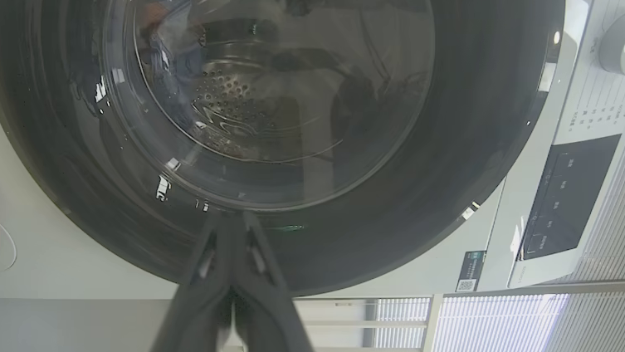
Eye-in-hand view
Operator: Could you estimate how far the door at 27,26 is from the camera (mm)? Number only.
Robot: 286
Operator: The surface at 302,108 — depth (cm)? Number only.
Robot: 39.5
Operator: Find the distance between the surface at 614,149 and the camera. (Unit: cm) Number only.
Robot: 43.5
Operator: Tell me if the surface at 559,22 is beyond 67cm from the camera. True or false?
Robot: false
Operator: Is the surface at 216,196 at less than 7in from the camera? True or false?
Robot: false
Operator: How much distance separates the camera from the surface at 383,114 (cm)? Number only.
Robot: 38.5
